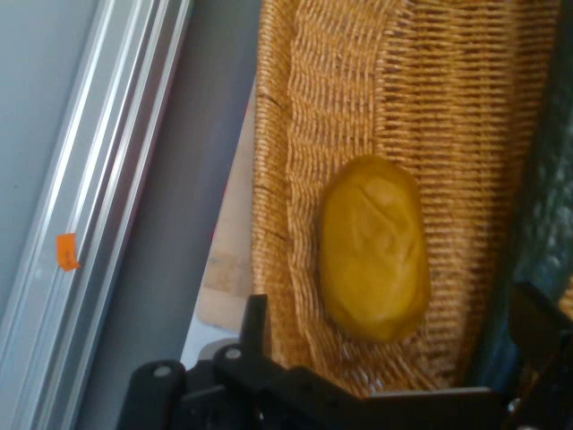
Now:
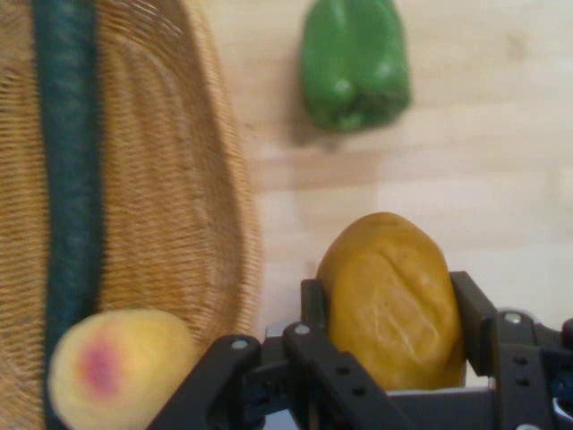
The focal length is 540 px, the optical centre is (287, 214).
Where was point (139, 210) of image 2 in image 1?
out of view
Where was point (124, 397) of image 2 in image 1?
out of view
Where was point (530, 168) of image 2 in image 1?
out of view
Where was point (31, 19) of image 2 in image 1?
out of view
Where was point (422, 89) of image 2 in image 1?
out of view
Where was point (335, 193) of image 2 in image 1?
out of view
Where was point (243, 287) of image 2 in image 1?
out of view
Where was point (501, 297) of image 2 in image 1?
out of view
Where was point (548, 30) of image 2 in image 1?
out of view
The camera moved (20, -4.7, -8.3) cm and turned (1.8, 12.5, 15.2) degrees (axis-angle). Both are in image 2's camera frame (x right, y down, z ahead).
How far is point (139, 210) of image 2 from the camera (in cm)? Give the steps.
In image 1: out of view, so can't triangulate
Depth ≈ 37.9 cm
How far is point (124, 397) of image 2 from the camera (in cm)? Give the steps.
In image 1: out of view, so can't triangulate
Depth ≈ 28.7 cm
